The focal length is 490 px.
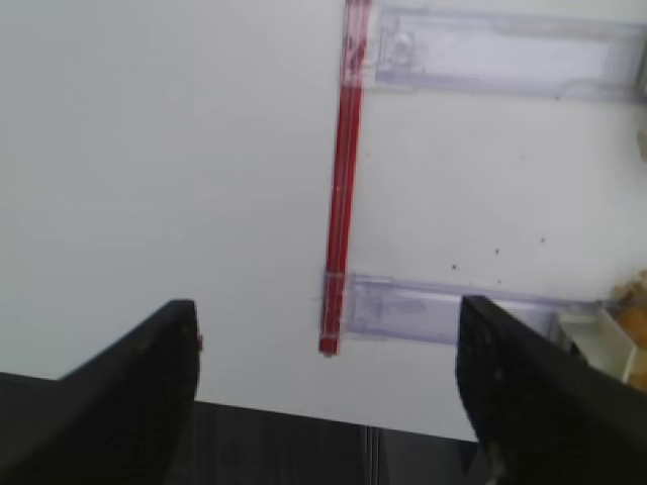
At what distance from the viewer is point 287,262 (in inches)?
10.78

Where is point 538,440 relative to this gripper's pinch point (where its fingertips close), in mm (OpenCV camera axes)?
(33, 8, -40)

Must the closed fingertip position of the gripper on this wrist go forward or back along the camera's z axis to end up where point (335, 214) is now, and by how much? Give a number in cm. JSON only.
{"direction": "forward", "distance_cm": 14.1}

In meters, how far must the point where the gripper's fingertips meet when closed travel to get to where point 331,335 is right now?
0.168

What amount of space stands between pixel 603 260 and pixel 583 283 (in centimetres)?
1.5

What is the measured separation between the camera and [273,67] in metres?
0.243

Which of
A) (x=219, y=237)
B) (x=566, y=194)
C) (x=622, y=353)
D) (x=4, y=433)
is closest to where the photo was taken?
(x=4, y=433)

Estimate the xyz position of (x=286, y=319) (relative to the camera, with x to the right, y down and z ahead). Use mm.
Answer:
(-22, 58, 285)

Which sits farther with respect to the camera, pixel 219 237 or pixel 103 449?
pixel 219 237

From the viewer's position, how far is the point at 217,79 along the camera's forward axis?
0.248m

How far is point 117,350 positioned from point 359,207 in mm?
180

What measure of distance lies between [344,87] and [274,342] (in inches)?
5.90

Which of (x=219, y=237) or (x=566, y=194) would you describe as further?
(x=219, y=237)

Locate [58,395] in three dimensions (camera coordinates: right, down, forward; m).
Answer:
(-0.041, 0.027, 0.076)

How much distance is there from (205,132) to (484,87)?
0.459 ft

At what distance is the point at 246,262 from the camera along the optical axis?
277 millimetres

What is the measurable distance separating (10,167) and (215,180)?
11.6 centimetres

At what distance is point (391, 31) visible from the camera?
0.231 meters

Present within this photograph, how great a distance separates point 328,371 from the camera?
292 millimetres

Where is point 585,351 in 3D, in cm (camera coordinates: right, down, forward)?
(12.0, 6.1, 23.0)

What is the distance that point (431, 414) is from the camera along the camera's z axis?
29.2cm

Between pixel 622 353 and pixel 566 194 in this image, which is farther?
pixel 566 194

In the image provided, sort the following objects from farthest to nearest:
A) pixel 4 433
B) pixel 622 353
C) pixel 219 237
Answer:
pixel 219 237
pixel 622 353
pixel 4 433

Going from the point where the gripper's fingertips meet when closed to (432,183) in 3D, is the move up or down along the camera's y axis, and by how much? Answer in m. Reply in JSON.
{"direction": "up", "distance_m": 0.046}

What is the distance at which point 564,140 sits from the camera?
237mm

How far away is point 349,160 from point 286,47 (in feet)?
0.204

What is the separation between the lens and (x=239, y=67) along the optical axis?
24.5 centimetres
